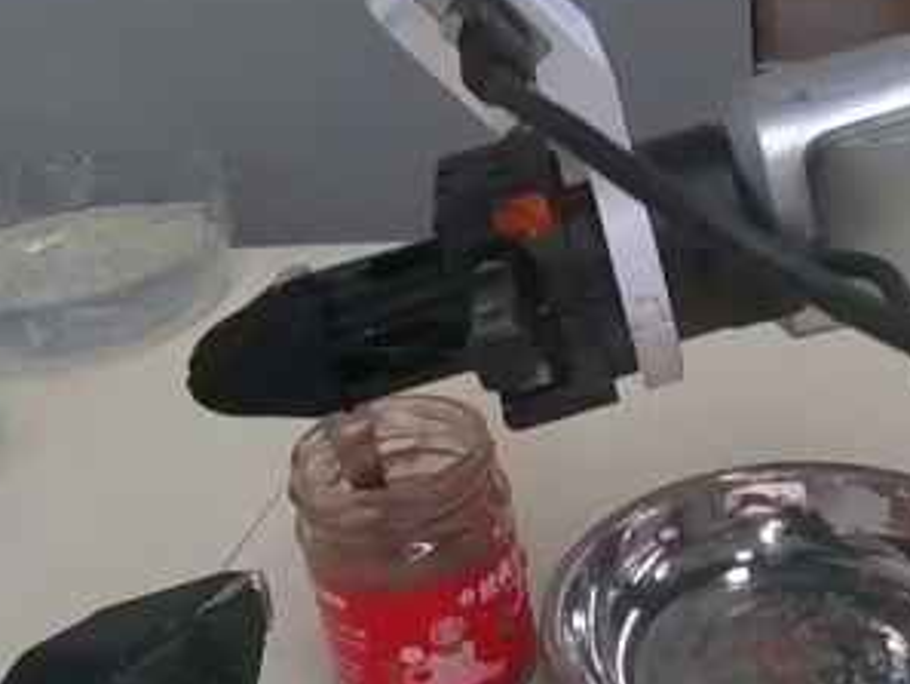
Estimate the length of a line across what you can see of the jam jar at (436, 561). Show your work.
Physical size ≈ 5.4 cm
Endpoints: (314, 587), (518, 544)
Size in pixels = sqrt((518 - 314)^2 + (587 - 544)^2) = 208 px
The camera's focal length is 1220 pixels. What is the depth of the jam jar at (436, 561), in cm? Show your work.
Depth = focal length * physical size / size in pixels = 1220 * 5.4 / 208 = 31.7 cm
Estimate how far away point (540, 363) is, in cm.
26.6
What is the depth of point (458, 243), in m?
0.262
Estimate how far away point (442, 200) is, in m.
0.267
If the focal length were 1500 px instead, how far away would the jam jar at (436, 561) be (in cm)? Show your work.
Depth = focal length * physical size / size in pixels = 1500 * 5.4 / 208 = 38.9 cm
